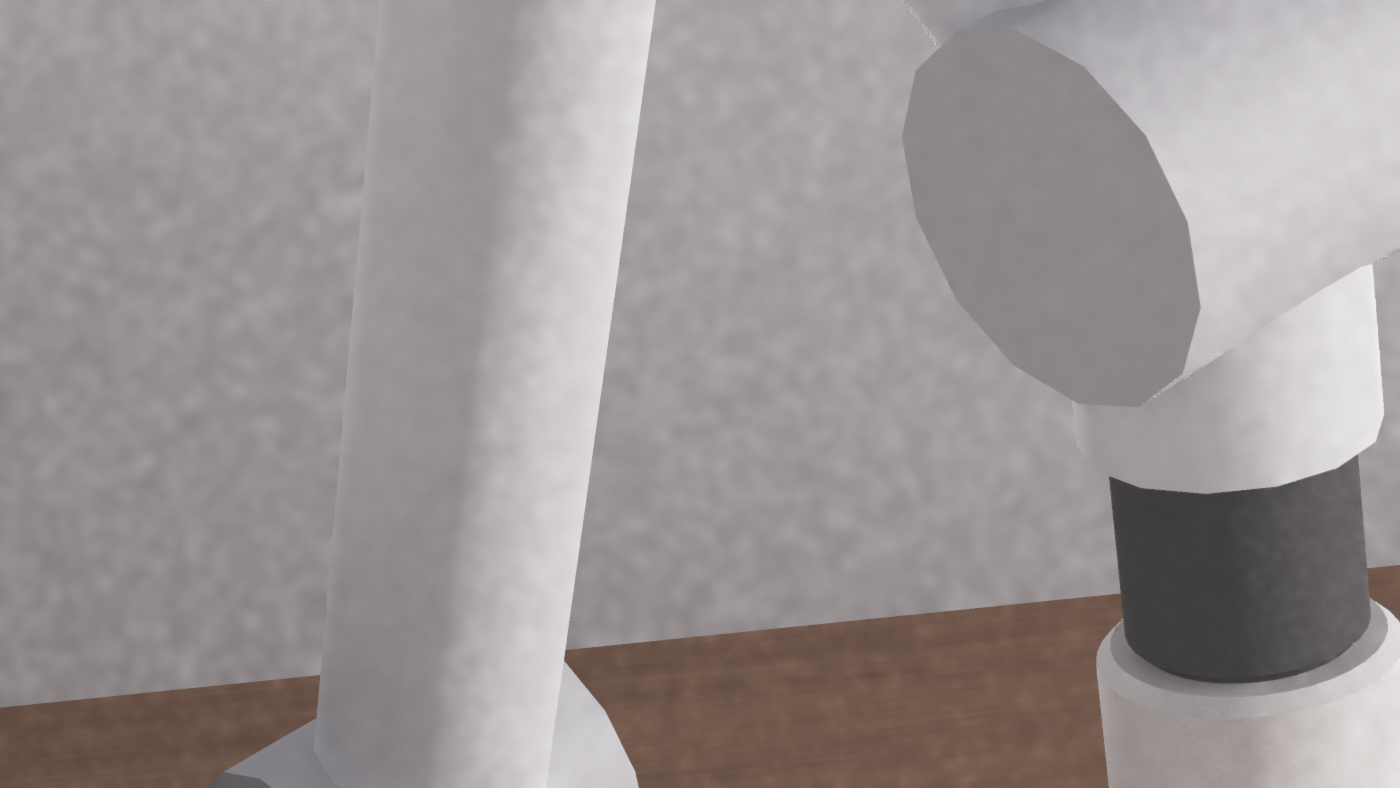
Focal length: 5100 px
What is the true 3D distance from point (641, 573) to point (864, 185)?
Options: 0.2 meters | 0.1 meters
=> 0.2 meters
Depth estimate for point (641, 573), please.
Options: 1.8 meters | 0.9 meters
=> 1.8 meters
When you look at this photo, can you tell me which of the two, point (1181, 429) or point (628, 282), is positioned farther away from the camera that took it?
Options: point (1181, 429) | point (628, 282)
=> point (628, 282)
Say the depth of point (567, 449).
Options: 2.0 meters | 1.3 meters
=> 1.3 meters
From where the camera stands, is point (864, 185) or point (496, 541) closer?
Options: point (864, 185) | point (496, 541)
=> point (496, 541)
distance from camera to point (1070, 126)?
Options: 1.1 meters | 2.0 meters | 3.9 meters | 0.5 meters
=> 1.1 meters
